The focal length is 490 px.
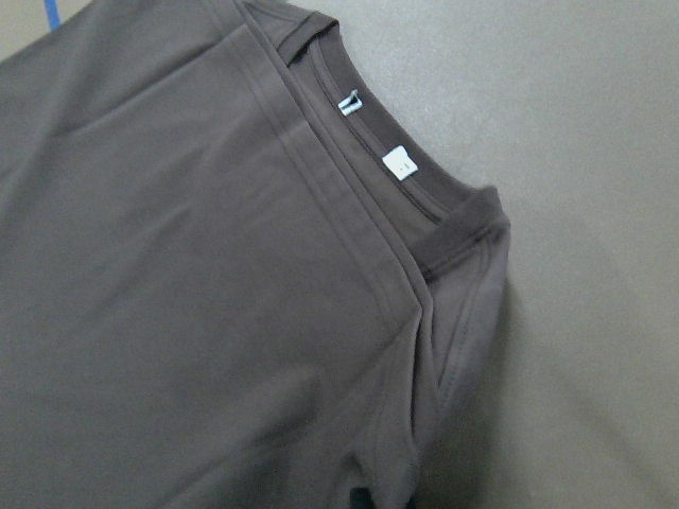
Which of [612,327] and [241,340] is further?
[241,340]

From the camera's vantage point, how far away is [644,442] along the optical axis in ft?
0.679

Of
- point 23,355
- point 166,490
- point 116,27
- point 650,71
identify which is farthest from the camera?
point 116,27

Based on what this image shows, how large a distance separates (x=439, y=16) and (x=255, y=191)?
164mm

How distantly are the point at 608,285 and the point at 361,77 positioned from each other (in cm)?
18.8

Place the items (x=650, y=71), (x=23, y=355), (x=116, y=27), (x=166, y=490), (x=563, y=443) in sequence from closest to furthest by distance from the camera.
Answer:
(x=563, y=443) < (x=166, y=490) < (x=650, y=71) < (x=23, y=355) < (x=116, y=27)

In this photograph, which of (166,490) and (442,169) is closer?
(166,490)

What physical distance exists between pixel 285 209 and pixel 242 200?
2.9 centimetres

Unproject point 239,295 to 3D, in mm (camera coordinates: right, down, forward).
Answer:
(-57, 24, 274)

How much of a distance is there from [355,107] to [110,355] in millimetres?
206

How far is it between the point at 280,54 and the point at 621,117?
0.212m

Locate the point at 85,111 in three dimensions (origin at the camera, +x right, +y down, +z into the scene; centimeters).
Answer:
(-18.7, -10.3, 35.8)

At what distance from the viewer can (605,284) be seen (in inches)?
9.18

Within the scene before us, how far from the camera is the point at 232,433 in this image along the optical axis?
24.4cm

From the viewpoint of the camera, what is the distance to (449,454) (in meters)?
0.224

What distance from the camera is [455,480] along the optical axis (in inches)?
8.64

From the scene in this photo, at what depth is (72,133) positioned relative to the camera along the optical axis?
354 mm

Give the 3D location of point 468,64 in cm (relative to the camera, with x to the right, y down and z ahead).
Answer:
(7.7, -11.4, 29.7)

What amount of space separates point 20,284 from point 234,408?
179mm

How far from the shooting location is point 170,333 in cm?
27.5

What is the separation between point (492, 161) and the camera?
0.270 metres

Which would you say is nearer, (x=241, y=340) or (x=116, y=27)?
(x=241, y=340)

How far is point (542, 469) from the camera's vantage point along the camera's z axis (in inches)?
8.38
